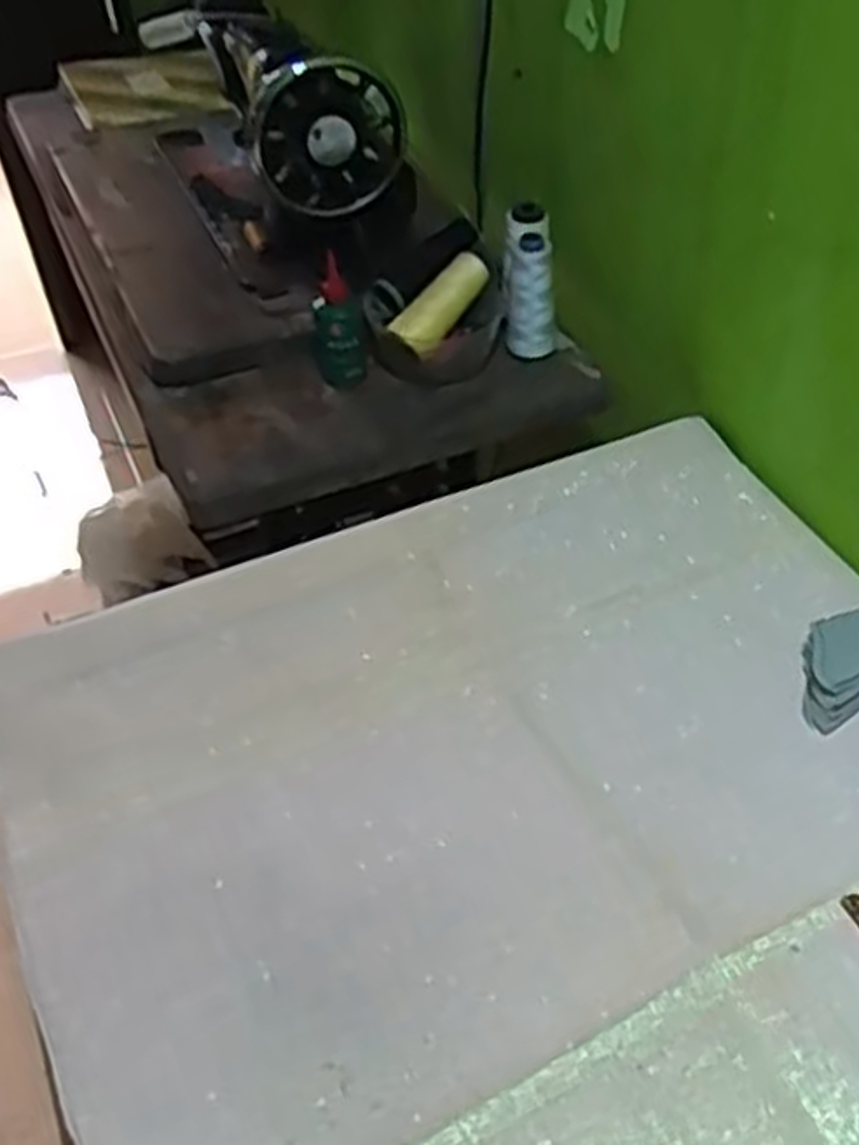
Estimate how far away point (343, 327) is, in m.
0.966
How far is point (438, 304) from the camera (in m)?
0.985
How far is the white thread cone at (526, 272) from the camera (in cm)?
101.0
